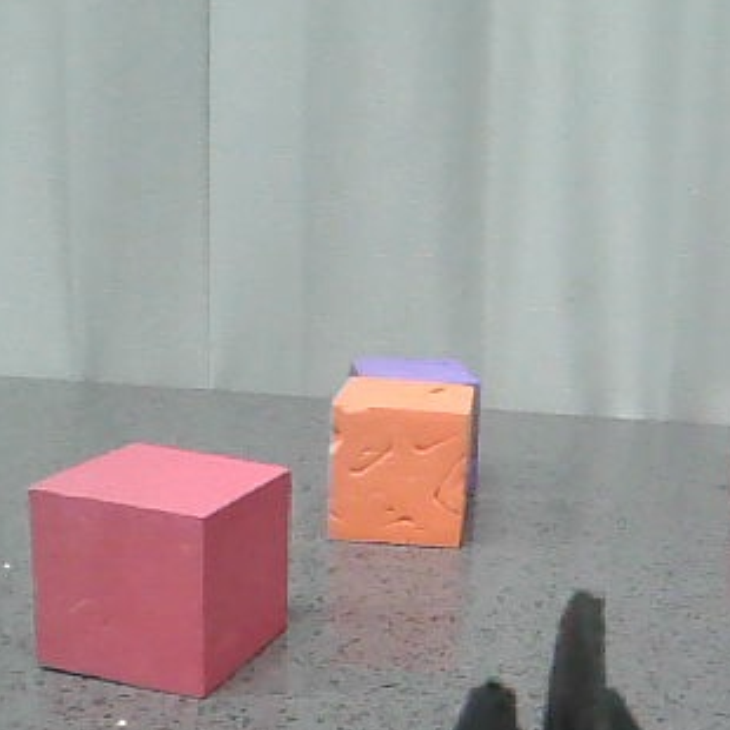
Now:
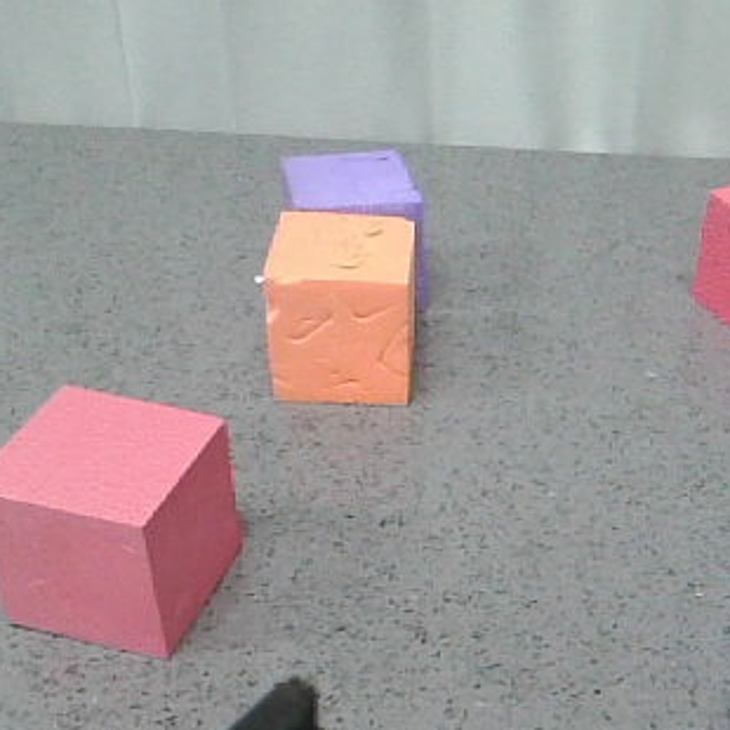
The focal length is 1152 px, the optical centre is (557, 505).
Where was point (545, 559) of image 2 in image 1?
hidden
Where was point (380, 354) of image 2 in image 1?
[436, 489]
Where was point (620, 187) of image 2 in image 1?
[658, 437]
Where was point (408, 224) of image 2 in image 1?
[467, 388]
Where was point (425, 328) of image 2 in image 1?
[475, 504]
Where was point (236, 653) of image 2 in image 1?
[276, 697]
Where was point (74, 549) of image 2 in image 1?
[127, 554]
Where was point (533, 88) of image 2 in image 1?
[576, 359]
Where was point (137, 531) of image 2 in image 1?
[198, 523]
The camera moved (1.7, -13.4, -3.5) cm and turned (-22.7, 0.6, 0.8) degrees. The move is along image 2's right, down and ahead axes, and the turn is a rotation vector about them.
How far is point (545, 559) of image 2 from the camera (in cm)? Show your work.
In image 1: hidden, so can't triangulate
Depth ≈ 44.1 cm
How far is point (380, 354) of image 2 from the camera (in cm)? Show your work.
In image 1: (436, 489)
Lens distortion: small
Corrected for the turn = (436, 489) rotated by (22.7, -0.6, -0.8) degrees = (409, 6)
Parallax in y = 6 - 354 = -348 px
Pixels from centre = 6 - 505 = -499 px
Depth = (focal length × move down - pixels from centre × move ahead) / parallax = (1152 × (-13.4) - (-499) × (-3.5)) / (-348) = (-15436.8 - 1746.5) / (-348) = -17183.3 / (-348) = 49.4 cm
